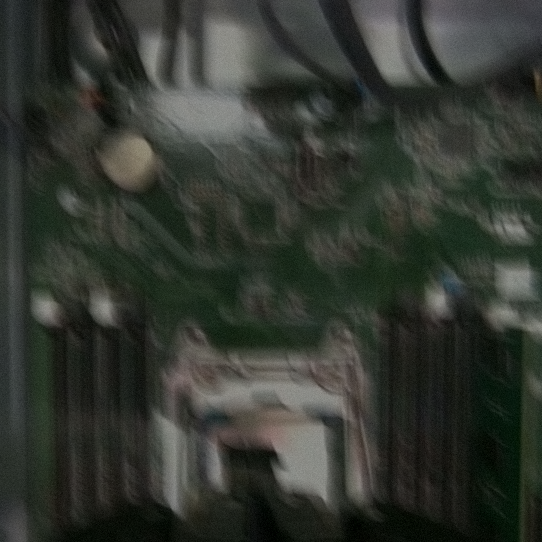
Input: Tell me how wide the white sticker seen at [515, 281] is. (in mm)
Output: 13 mm.
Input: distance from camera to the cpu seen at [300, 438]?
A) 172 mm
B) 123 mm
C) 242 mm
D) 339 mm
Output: A) 172 mm
